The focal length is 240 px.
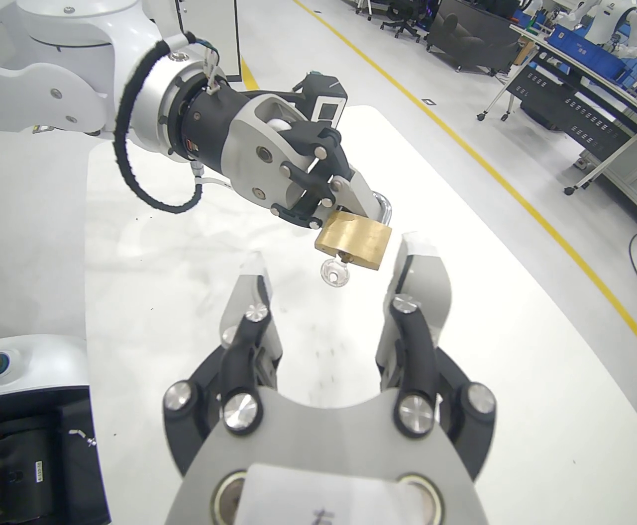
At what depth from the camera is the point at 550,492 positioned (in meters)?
0.22

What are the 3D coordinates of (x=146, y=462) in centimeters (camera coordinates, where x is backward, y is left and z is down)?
(-19.4, 16.1, 19.0)

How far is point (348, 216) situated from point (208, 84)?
133mm

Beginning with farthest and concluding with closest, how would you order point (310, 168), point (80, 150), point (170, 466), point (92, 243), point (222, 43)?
point (222, 43), point (80, 150), point (92, 243), point (170, 466), point (310, 168)

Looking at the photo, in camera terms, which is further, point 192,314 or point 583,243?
point 583,243

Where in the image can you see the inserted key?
(335, 271)

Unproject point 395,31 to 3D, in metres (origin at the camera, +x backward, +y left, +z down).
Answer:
(-3.882, -1.257, -3.851)

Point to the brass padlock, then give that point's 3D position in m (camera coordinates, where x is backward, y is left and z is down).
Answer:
(354, 245), at (-0.165, -0.022, -0.006)

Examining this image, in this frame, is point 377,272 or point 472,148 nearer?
point 377,272

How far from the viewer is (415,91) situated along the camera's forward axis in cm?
251.9

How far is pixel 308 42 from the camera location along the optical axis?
2.87 m

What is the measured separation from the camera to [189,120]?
16.0cm

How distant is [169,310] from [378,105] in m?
2.52

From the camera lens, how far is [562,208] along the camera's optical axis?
1.77m

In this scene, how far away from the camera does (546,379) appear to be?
0.28 m

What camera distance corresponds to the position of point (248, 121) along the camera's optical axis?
0.14 meters

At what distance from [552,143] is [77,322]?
13.726 feet

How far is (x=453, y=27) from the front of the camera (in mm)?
3142

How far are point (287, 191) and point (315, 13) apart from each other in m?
5.36
